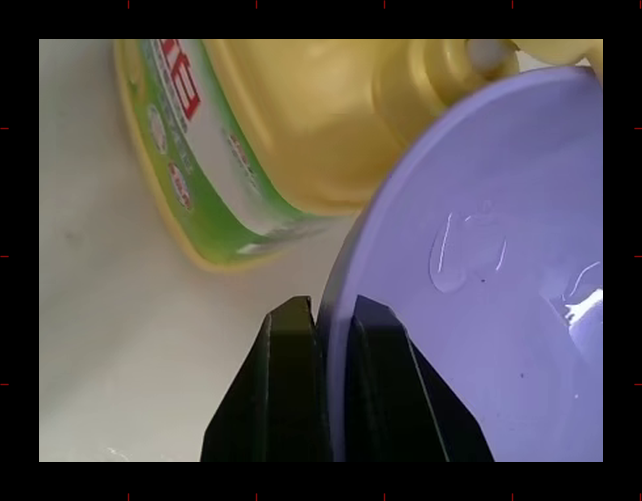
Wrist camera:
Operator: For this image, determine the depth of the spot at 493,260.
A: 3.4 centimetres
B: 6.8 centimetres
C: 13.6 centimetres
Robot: C
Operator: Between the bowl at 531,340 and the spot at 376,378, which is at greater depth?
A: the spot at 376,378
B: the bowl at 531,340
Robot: B
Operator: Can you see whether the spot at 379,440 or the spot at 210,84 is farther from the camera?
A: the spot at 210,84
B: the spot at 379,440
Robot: A
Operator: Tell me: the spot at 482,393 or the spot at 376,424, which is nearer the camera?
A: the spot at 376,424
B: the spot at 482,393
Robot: A
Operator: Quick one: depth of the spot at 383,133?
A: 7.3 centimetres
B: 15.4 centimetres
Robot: B
